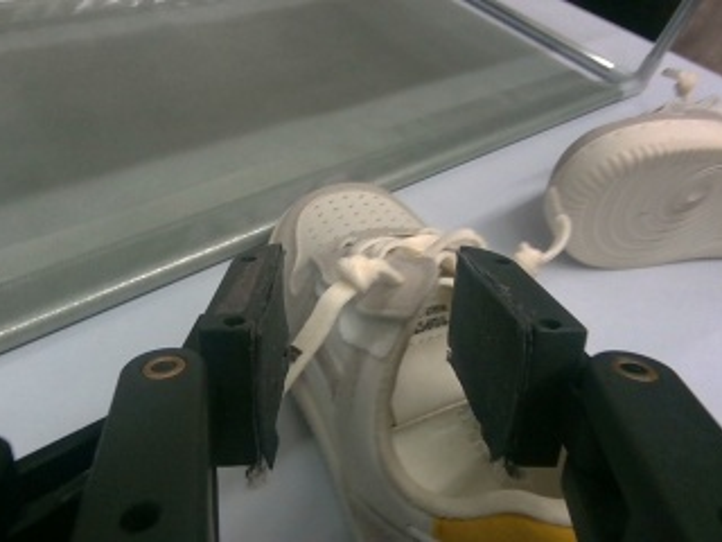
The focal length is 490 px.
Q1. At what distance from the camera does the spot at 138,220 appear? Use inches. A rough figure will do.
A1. 8 inches

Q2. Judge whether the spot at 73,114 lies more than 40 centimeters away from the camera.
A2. no

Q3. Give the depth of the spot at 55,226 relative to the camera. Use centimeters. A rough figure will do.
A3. 20 centimeters

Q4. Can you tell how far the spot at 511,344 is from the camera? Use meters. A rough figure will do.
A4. 0.08 meters

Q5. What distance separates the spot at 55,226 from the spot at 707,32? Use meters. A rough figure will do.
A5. 1.38 meters

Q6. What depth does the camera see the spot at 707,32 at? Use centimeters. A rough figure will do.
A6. 113 centimeters

